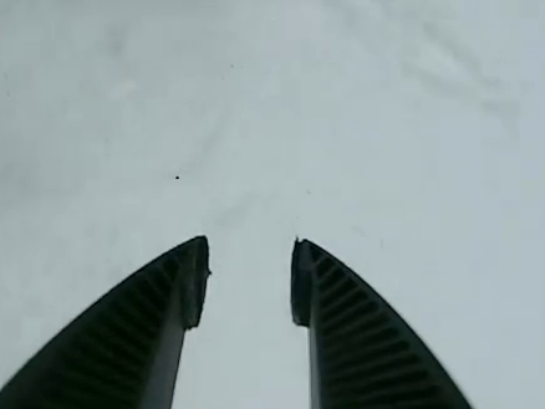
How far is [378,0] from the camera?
20.0cm

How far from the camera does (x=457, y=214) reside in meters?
0.23

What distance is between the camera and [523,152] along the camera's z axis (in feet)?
0.74

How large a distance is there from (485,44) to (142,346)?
171mm

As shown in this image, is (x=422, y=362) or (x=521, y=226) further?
(x=521, y=226)

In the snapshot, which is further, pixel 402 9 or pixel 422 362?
pixel 402 9

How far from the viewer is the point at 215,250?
22.4cm

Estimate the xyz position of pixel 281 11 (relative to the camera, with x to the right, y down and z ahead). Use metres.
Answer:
(0.003, -0.068, 0.196)

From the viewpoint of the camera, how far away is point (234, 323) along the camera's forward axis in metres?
0.24

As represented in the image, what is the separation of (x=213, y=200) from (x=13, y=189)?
7.4 cm

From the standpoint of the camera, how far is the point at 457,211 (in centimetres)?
23.0

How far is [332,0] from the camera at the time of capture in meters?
0.20

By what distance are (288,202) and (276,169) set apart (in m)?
0.01

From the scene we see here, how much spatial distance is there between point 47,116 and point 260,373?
0.453 ft

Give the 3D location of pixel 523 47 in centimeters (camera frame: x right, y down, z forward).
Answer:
(9.2, -5.8, 21.1)

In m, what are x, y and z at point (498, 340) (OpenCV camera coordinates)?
(0.099, 0.060, 0.252)

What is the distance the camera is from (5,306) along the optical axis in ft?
0.73

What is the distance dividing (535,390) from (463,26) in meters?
0.17

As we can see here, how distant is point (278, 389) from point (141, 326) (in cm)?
15.8

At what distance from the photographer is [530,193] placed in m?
0.23

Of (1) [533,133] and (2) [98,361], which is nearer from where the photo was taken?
(2) [98,361]
